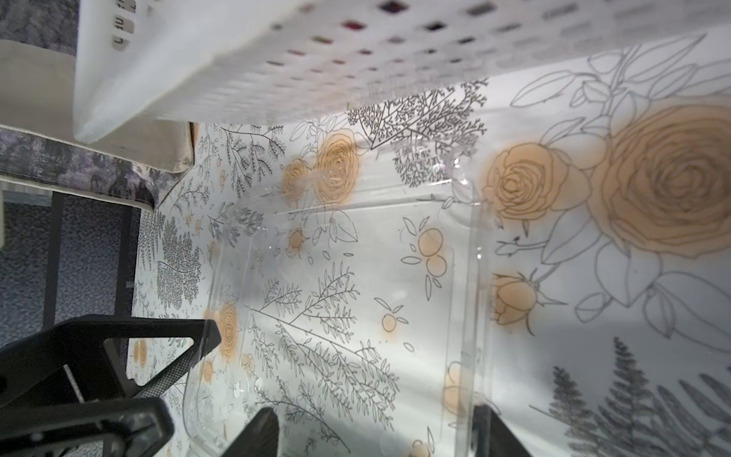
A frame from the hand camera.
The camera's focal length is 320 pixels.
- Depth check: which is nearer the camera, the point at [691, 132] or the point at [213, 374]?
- the point at [691, 132]
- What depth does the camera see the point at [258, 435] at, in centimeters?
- 7.9 cm
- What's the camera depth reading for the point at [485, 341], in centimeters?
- 11.8 cm
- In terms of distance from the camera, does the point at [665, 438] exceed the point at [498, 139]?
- no
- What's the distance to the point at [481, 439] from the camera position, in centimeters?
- 8.8 cm
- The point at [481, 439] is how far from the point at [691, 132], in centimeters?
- 9.8 cm
